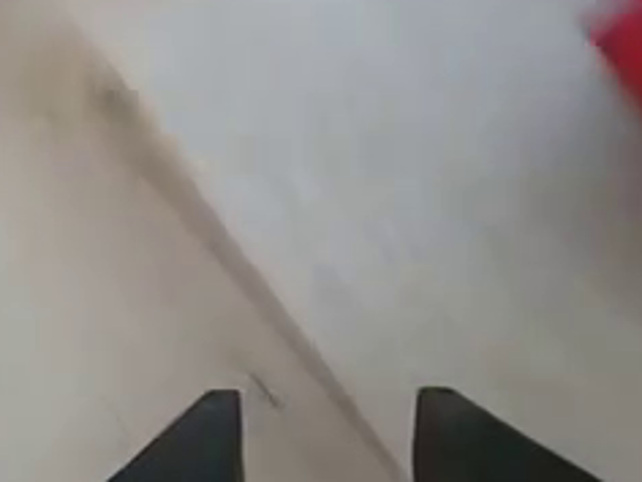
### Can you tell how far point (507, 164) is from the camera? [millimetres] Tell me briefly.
Maybe 137 mm.

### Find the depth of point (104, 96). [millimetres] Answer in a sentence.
That's 162 mm.

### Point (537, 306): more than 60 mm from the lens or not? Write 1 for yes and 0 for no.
1

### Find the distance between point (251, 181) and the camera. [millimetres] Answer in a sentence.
It's 152 mm away.

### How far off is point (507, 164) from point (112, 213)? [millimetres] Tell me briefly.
Around 73 mm.

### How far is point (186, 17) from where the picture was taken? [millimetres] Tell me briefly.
Around 154 mm.

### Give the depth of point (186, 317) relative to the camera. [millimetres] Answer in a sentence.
It's about 159 mm away.

